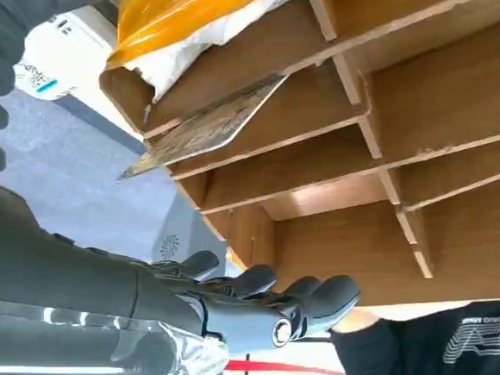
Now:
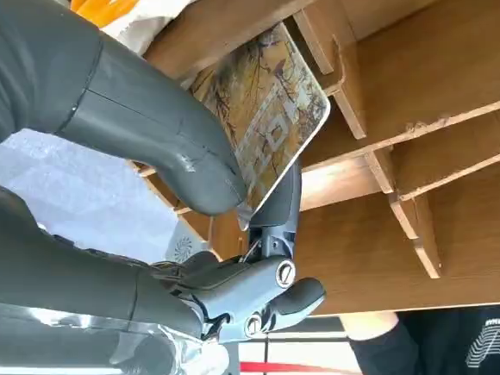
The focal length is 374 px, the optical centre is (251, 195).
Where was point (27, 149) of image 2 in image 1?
[11, 141]
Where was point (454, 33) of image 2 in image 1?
[457, 75]
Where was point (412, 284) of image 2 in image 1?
[404, 284]
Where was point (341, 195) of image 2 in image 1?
[346, 202]
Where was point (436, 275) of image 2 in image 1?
[430, 275]
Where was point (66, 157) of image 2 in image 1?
[53, 150]
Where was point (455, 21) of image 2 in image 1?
[458, 64]
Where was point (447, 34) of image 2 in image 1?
[451, 75]
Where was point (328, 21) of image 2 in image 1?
[355, 60]
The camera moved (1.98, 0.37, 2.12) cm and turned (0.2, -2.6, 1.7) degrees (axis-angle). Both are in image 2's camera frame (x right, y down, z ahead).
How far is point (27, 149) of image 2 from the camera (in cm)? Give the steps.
In image 1: (11, 141)
Lens distortion: small
With the camera's turn undone = (11, 141) rotated by (-0.2, 2.6, -1.7) degrees = (33, 150)
Disparity in x = 33 - 27 = 6 px, too small to triangulate
Depth ≈ 164.1 cm
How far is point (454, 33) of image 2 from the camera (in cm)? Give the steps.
In image 1: (457, 75)
Lens distortion: small
With the camera's turn undone = (457, 75) rotated by (-0.2, 2.6, -1.7) degrees = (476, 67)
Disparity in y = 67 - 33 = 34 px
Pixels from centre = 67 - 195 = -128 px
Depth = (focal length * move down - pixels from centre * move ahead) / disparity = (374 * 0.37 - (-128) * 2.12) / 34 = (138.38 - (-271.36)) / 34 = 409.74 / 34 = 12.1 cm
